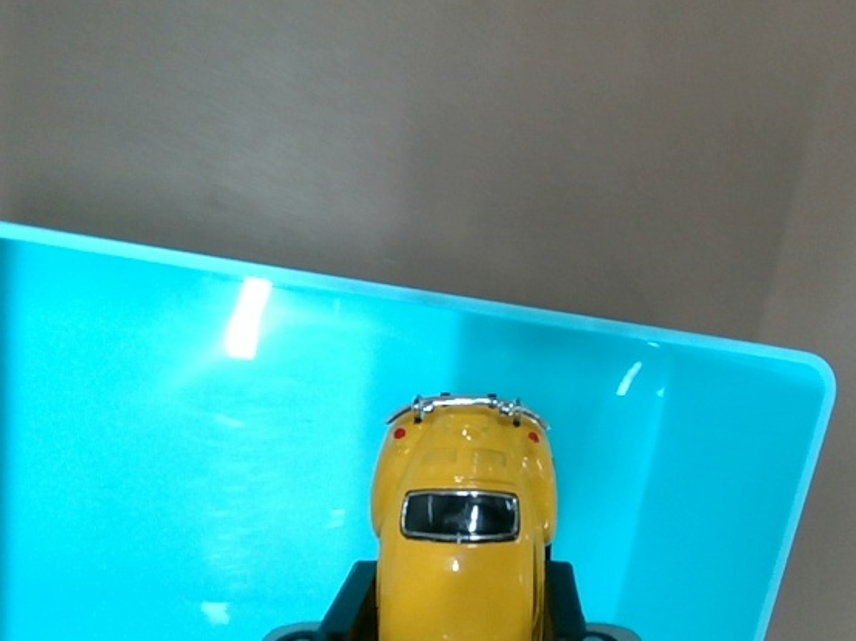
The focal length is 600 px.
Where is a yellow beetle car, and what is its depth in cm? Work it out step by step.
Position in the image: (465, 479)
Endpoints: (378, 564), (544, 565)
Size in pixels = sqrt((544 - 378)**2 + (565 - 564)**2) = 166 px
Physical size ~ 3.8 cm
Depth = focal length * physical size / size in pixels = 600 * 3.8 / 166 = 13.7 cm
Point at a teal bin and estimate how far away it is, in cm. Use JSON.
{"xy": [201, 402], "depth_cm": 26.1}
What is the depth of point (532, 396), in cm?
28.4
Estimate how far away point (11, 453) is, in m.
0.252
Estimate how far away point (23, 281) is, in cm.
23.9
